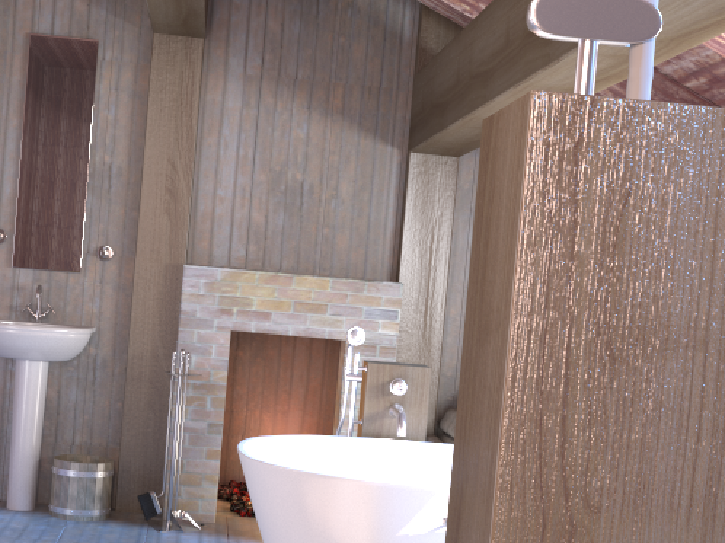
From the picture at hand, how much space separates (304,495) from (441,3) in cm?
289

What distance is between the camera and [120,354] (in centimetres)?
666

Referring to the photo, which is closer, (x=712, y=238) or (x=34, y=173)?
(x=712, y=238)

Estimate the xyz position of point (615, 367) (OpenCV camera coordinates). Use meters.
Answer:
(0.26, 0.10, 1.34)

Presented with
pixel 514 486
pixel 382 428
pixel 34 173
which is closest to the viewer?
pixel 514 486

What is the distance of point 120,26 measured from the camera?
262 inches

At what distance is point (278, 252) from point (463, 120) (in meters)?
1.73

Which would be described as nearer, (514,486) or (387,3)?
(514,486)

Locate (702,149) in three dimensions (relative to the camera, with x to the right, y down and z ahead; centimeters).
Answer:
(35, -12, 135)

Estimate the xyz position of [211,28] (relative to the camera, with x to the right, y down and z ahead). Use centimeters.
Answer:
(-78, -126, 672)

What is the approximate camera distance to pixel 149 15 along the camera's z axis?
6.17m

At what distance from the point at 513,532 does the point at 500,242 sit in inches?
12.3

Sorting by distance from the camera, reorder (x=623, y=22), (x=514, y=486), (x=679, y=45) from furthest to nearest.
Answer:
(x=679, y=45)
(x=623, y=22)
(x=514, y=486)

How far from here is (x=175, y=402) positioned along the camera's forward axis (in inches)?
255

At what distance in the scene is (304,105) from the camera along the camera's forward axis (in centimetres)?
678

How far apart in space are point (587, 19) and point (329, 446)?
370cm

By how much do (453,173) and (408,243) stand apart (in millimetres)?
433

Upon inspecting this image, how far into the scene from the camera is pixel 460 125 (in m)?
5.54

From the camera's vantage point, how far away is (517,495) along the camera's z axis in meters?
1.33

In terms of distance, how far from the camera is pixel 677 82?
20.5ft

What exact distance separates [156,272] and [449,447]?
2.07 m

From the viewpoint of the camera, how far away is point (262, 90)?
6.75 m
